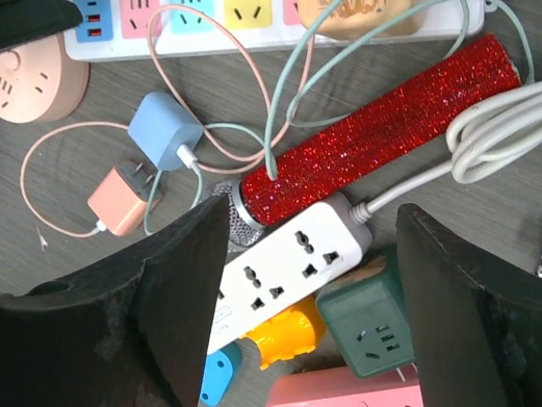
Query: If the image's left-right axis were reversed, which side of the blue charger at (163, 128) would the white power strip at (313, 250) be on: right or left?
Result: left
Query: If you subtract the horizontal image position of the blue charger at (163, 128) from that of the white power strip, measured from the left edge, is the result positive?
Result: yes
